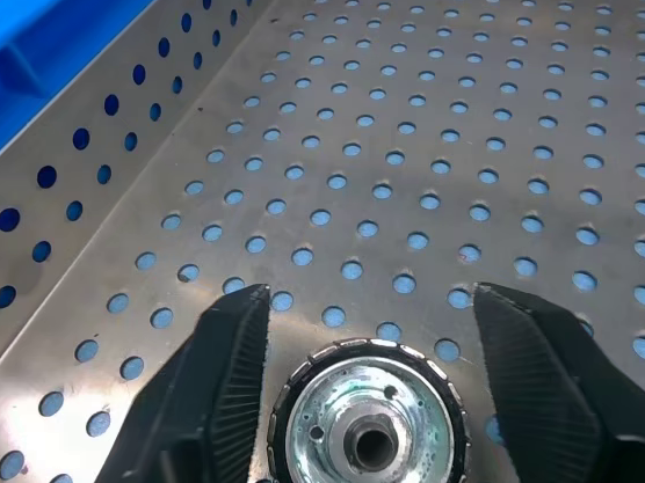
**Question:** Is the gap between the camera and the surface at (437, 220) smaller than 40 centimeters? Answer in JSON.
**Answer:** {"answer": true}

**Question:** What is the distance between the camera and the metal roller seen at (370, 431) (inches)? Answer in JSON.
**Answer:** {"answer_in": 4.1}

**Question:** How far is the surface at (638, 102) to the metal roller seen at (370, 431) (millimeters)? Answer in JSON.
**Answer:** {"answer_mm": 184}

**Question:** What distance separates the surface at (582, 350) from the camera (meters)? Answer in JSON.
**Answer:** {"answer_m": 0.071}

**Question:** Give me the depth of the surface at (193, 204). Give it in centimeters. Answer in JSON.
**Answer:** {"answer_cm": 17.9}

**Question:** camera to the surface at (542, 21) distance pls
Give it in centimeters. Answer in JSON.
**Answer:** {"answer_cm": 23.1}

